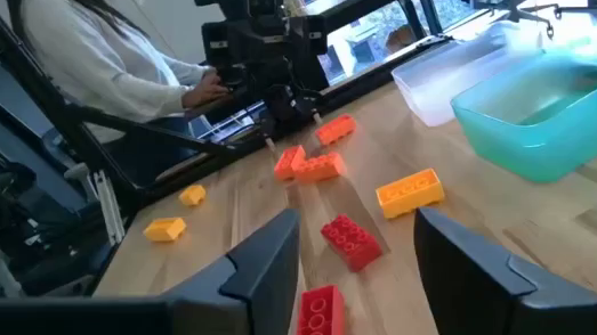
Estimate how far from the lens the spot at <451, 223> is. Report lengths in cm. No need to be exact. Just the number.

9

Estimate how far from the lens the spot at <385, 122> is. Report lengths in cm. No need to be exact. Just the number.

59

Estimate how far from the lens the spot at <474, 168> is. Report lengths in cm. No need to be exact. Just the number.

39

